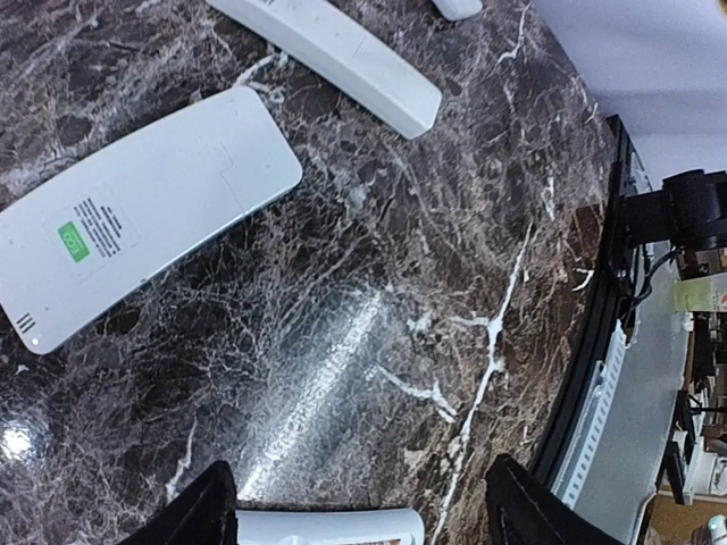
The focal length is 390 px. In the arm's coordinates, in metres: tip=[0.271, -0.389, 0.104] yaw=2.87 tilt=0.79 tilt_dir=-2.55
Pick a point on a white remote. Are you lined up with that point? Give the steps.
White remote: pixel (309, 28)
Spot straight below the gripper: (257, 419)
Gap right in the picture ≈ 0.010 m
Gap up in the picture ≈ 0.193 m
Picture right, in the arm's axes = (cos(yaw), sin(yaw)) = (cos(2.87), sin(2.87)) = (-0.963, 0.268)
Picture up, in the arm's axes = (-sin(yaw), cos(yaw)) = (-0.268, -0.963)
Move = gap right × picture right + gap up × picture up = 0.010 × (-0.963, 0.268) + 0.193 × (-0.268, -0.963) = (-0.061, -0.183) m
Target = tip + move = (0.271, -0.389) + (-0.061, -0.183) = (0.210, -0.572) m
Length of the move = √((-0.061)² + (-0.183)²) = 0.193 m
Lined up (within 0.02 m)? 0.193 ≥ 0.02, so no
